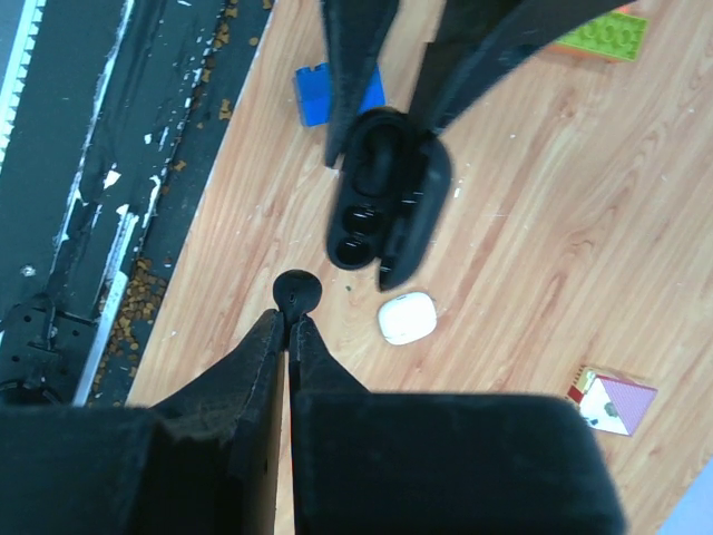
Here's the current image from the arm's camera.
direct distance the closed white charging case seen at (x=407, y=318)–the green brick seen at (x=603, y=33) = 288 mm
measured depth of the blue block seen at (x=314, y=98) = 362 mm
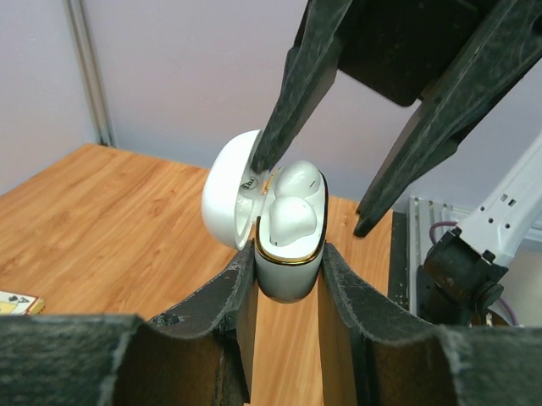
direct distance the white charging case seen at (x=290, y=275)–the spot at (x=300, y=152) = 693 mm
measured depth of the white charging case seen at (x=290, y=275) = 111 mm
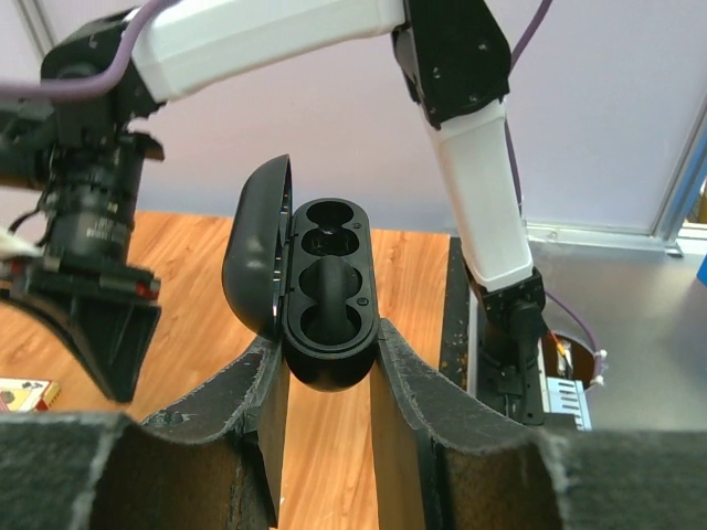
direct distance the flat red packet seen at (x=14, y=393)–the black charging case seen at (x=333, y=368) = 605 mm
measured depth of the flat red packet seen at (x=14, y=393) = 546 mm
